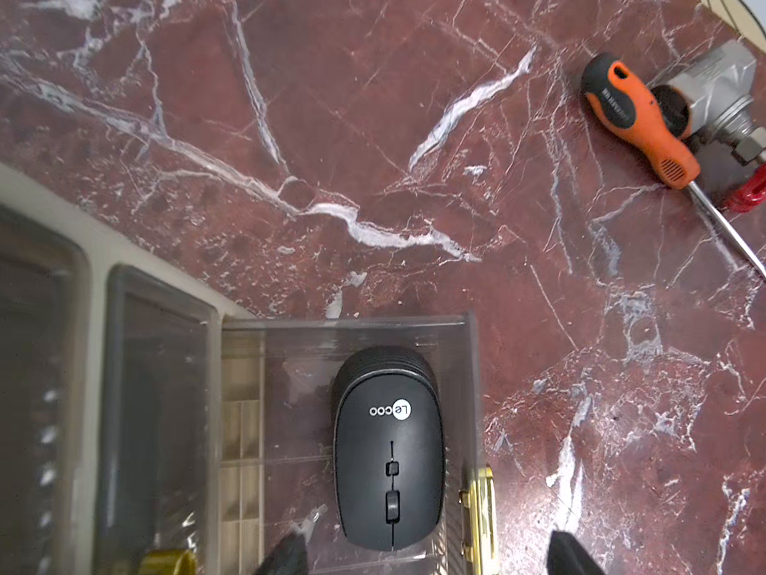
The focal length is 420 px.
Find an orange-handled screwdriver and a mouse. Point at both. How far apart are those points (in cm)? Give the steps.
Orange-handled screwdriver: pixel (621, 102), depth ≈ 27.5 cm
Mouse: pixel (387, 423), depth ≈ 20.7 cm
Offset in the image plane ≈ 23.6 cm
Depth offset = 27.5 - 20.7 = 6.8 cm
Total distance = sqrt(offset in the image plane^2 + depth offset^2) = sqrt(23.6^2 + 6.8^2) = 24.6 cm
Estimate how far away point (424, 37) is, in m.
0.292
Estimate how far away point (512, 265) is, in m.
0.276
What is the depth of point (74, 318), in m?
0.091
